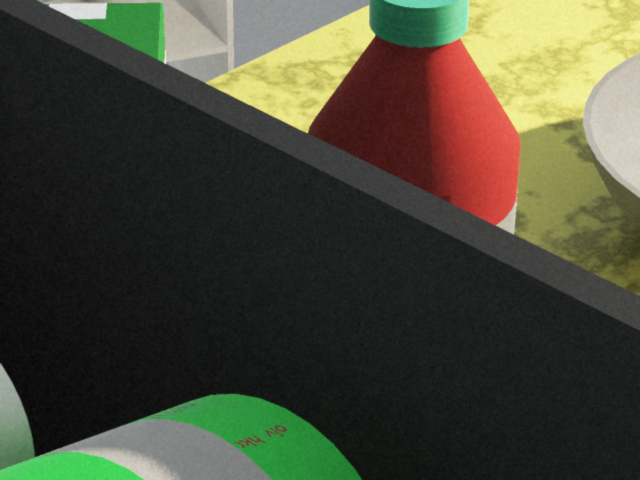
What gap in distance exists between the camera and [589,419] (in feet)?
1.305

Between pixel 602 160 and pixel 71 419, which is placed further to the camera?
pixel 602 160

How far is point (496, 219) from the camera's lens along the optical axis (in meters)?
0.612

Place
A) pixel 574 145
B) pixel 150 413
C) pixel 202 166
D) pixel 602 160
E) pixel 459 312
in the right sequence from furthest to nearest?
pixel 574 145, pixel 602 160, pixel 150 413, pixel 202 166, pixel 459 312

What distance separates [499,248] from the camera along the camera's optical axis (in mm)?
400

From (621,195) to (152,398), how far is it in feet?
0.942

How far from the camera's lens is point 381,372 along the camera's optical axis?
0.439 metres

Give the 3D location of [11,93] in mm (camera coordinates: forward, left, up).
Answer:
(497, 77, 37)

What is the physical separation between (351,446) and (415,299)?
53mm

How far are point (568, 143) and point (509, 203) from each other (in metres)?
0.248

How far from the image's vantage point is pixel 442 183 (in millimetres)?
594

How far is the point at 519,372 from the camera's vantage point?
40.7 cm

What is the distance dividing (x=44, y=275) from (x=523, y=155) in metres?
0.368

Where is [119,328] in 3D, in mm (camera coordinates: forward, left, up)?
(507, 51, -23)

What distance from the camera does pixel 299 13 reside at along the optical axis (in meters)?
2.860

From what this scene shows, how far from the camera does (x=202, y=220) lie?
0.462 metres

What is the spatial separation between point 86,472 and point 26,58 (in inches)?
5.78

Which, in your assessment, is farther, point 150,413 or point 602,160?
point 602,160

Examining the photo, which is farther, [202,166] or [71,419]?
[71,419]

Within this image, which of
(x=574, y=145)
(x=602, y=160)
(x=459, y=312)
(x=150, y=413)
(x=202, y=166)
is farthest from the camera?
(x=574, y=145)

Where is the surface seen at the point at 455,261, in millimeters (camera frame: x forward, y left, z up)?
(406, -28, -4)

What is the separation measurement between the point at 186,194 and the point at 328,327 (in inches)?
1.89

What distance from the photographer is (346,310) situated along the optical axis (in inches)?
17.25
